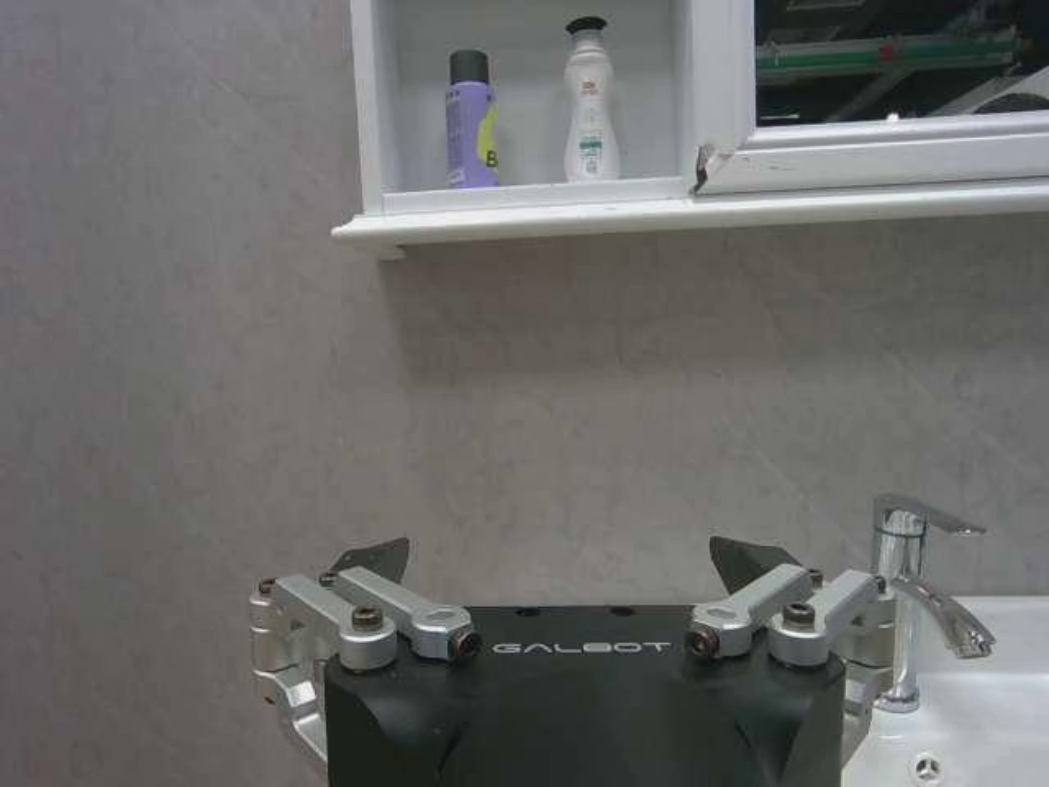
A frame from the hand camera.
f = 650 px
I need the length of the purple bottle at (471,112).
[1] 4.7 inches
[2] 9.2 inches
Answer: 1
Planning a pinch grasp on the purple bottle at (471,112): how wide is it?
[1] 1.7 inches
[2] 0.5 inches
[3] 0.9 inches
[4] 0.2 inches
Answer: 1
